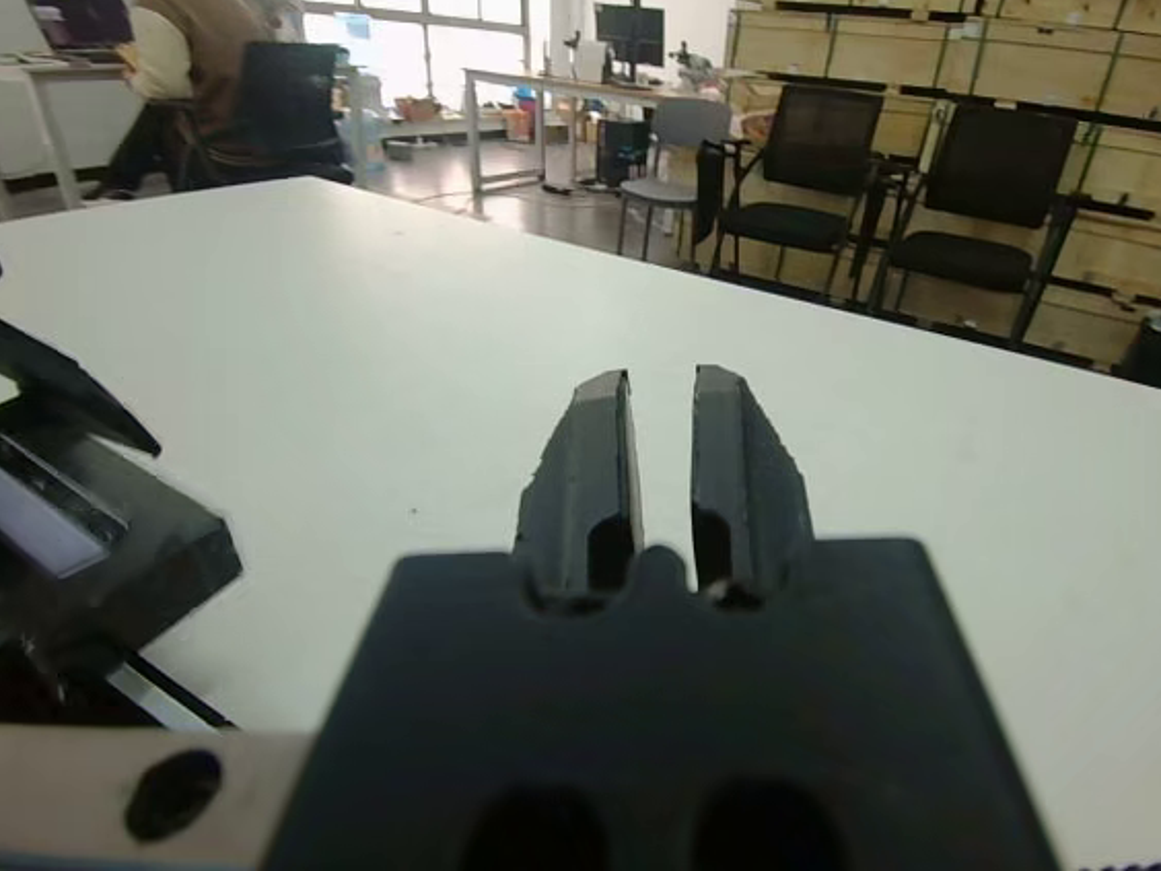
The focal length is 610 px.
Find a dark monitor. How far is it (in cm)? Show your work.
Location: (620, 25)
Edge pixels: (597, 36), (663, 36)
Size in the image = 663 - 597 = 66 px
True size ≈ 46.0 cm
Depth = focal length · true size / size in the image = 610 · 46.0 / 66 = 425.2 cm
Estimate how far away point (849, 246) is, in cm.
269.0
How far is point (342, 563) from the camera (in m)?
0.262
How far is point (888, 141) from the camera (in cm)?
285.0
